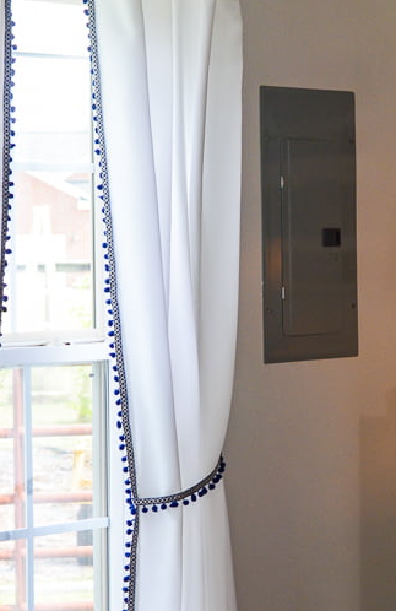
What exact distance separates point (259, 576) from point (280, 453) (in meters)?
0.31

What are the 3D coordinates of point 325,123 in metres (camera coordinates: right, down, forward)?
(0.32, -0.46, 3.90)

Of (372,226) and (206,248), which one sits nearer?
(206,248)

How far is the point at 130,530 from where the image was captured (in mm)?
3284

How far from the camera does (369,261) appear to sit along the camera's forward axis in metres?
4.03

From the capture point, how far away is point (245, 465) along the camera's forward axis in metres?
3.68

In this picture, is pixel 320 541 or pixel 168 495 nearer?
pixel 168 495

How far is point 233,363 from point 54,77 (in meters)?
0.74

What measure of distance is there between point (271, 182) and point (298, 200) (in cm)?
10

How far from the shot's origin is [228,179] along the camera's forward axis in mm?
3411

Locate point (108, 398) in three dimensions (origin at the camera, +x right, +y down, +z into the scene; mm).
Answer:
(-204, 211, 3481)

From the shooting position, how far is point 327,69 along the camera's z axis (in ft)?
12.8

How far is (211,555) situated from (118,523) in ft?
0.81

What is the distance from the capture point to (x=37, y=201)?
3389 mm

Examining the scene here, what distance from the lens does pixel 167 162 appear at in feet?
10.9

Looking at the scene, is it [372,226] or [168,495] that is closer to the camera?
[168,495]

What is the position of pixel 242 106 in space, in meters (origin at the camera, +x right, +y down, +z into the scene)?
(0.10, -0.46, 3.57)

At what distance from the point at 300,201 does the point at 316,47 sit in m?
0.40

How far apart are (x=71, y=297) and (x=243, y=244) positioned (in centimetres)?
49

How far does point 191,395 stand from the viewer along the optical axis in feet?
10.9

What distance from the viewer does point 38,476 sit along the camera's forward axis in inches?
133
